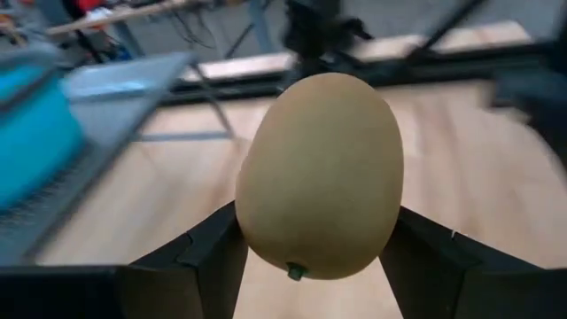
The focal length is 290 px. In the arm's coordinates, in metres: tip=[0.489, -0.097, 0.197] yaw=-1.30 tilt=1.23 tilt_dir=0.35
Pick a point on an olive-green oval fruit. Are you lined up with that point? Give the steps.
Olive-green oval fruit: pixel (321, 175)
Going straight down, the gripper lands at: (312, 212)
Error right in the image ≈ 0.007 m
Error up in the image ≈ -0.016 m (as if seen from straight overhead; perspective puts the point's pixel above the landing spot)
Image right, in the arm's axes = (cos(yaw), sin(yaw)) = (cos(-1.30), sin(-1.30)) = (0.267, -0.964)
Image up, in the arm's axes = (-sin(yaw), cos(yaw)) = (0.964, 0.267)
Move = error right × image right + error up × image up = 0.007 × (0.267, -0.964) + (-0.016) × (0.964, 0.267) = (-0.014, -0.011) m
New position = tip + move = (0.489, -0.097) + (-0.014, -0.011) = (0.475, -0.108) m
Length of the move = √((-0.014)² + (-0.011)²) = 0.018 m
Lined up (within 0.02 m)? 0.018 < 0.02, so yes
